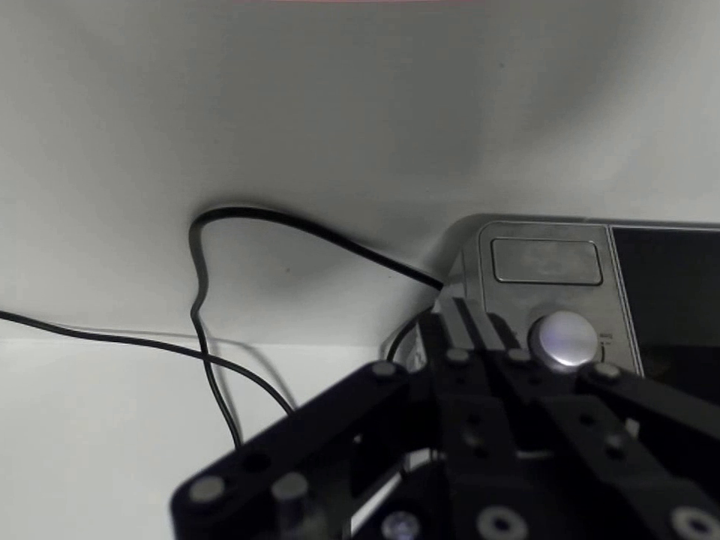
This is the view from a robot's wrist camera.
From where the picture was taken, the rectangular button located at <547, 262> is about 28.5 cm away.
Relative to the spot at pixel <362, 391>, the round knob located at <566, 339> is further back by 14.0 cm.
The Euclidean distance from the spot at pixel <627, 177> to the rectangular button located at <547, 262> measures 6.2 cm.
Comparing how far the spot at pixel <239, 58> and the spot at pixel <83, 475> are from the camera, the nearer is the spot at pixel <239, 58>.
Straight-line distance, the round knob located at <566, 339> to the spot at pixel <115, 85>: 24.0 cm.
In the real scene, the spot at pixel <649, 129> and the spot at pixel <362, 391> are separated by 20.8 cm, point to point.
